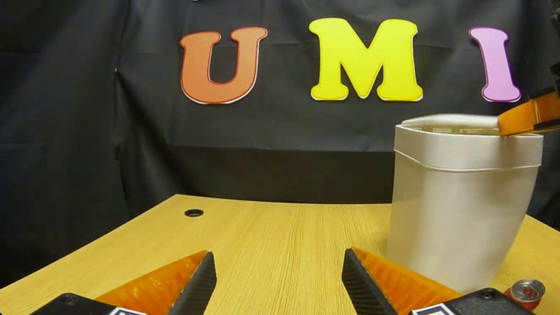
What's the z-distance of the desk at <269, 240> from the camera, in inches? 20.7
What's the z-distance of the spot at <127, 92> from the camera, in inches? 31.0
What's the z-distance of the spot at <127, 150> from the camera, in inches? 32.0
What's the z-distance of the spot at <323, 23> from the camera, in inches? 27.7
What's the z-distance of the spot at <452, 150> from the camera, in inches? 9.3
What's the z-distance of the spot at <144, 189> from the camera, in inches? 33.3
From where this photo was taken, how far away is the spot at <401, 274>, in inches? 4.4
